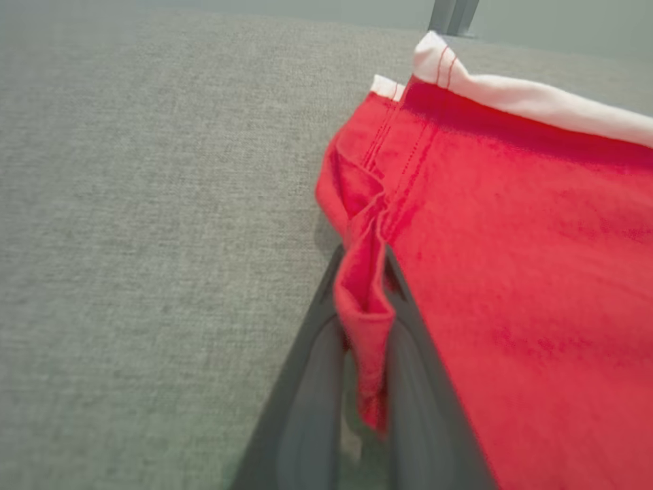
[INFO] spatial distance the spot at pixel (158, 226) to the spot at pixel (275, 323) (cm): 5
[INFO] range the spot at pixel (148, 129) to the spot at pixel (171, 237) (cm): 6
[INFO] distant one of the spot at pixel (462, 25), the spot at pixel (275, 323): spot at pixel (462, 25)
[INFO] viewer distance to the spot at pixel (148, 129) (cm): 14
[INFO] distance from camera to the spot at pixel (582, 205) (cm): 13
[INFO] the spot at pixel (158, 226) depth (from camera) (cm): 11
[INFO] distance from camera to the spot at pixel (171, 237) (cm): 11
